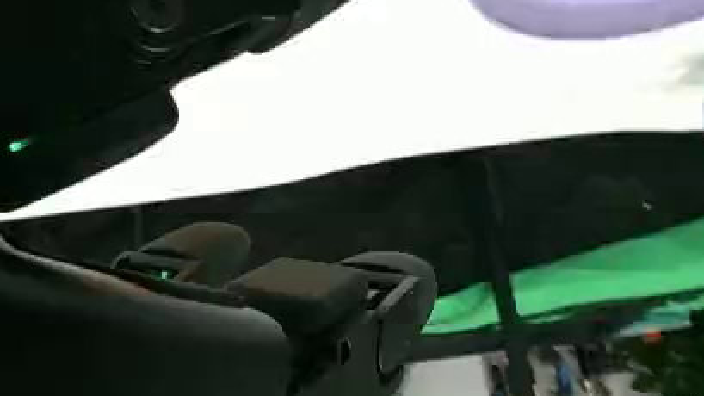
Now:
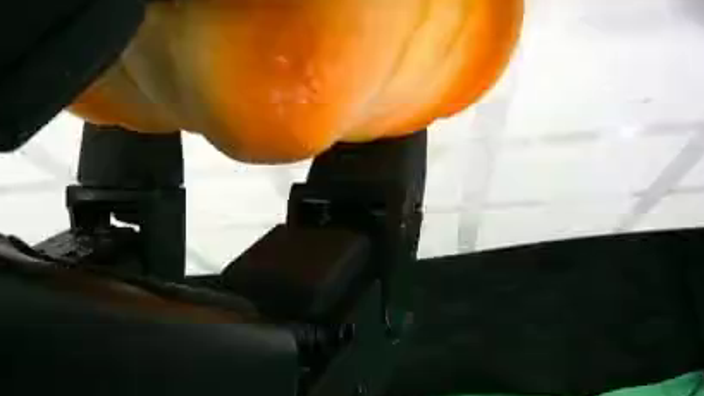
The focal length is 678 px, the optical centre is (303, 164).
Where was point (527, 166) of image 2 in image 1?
[352, 85]
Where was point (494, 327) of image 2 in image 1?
[329, 259]
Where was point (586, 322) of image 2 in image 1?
[401, 249]
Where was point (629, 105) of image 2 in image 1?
[416, 33]
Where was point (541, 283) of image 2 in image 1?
[365, 219]
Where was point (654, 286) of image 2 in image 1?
[453, 217]
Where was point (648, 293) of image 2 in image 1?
[448, 223]
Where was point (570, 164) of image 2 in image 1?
[381, 84]
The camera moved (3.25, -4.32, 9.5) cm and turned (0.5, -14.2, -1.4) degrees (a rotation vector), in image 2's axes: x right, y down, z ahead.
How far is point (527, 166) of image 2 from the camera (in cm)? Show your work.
Match in image 1: (352, 85)
Lens distortion: small
With the camera's turn undone = (352, 85) rotated by (-0.5, 14.2, 1.4) degrees = (530, 91)
Disparity in y = 91 − 166 = -75 px
Pixels from centre = 91 − 164 = -73 px
Depth = (focal length × move down − pixels from centre × move ahead) ÷ disparity = (678 × (-4.32) − (-73) × 9.5) ÷ (-75) = (-2928.96 − (-693.5)) ÷ (-75) = -2235.46 ÷ (-75) = 29.8 cm
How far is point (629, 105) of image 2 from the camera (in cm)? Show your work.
Match in image 1: (416, 33)
Lens distortion: small
With the camera's turn undone = (416, 33) rotated by (-0.5, 14.2, 1.4) degrees = (603, 34)
Disparity in y = 34 − 105 = -71 px
Pixels from centre = 34 − 164 = -130 px
Depth = (focal length × move down − pixels from centre × move ahead) ÷ disparity = (678 × (-4.32) − (-130) × 9.5) ÷ (-71) = (-2928.96 − (-1235)) ÷ (-71) = -1693.96 ÷ (-71) = 23.9 cm
